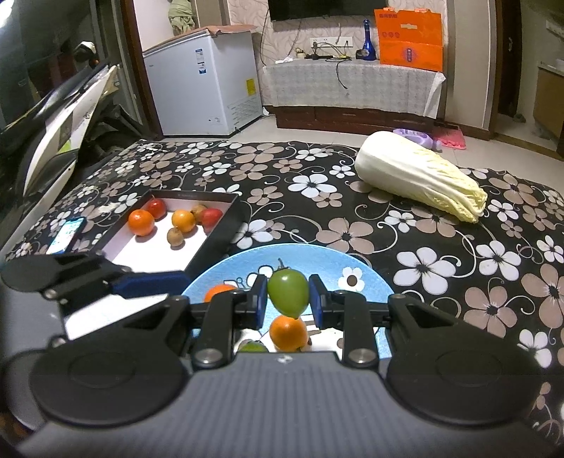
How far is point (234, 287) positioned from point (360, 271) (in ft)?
0.40

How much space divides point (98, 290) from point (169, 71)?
2174 mm

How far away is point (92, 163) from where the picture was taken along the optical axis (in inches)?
41.43

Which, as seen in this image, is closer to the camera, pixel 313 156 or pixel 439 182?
pixel 439 182

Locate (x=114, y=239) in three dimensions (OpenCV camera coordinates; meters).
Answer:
(-0.253, 0.033, 0.327)

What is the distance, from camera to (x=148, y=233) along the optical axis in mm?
352

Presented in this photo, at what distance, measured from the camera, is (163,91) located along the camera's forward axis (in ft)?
6.20

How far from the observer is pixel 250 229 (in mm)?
345

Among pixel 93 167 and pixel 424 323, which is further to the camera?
pixel 93 167

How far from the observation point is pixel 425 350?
0.172 feet

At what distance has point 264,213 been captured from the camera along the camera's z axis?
0.37m

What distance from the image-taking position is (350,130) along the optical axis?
170.7 centimetres

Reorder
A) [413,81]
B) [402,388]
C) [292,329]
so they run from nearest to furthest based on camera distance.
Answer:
[402,388] < [292,329] < [413,81]

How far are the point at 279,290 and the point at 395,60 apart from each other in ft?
5.50

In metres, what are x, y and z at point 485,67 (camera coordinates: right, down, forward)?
(1.450, -1.085, 1.241)

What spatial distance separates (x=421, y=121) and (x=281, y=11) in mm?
1390

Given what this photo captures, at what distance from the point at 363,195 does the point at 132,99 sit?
2455 mm

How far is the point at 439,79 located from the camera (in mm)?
1188

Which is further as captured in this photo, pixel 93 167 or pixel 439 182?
pixel 93 167

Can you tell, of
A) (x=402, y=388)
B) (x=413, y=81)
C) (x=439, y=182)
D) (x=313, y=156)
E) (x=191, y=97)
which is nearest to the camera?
(x=402, y=388)

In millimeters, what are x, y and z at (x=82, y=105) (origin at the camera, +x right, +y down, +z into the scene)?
(-952, -520, 867)

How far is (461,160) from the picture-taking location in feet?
4.39

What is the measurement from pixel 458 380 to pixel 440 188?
0.32 metres
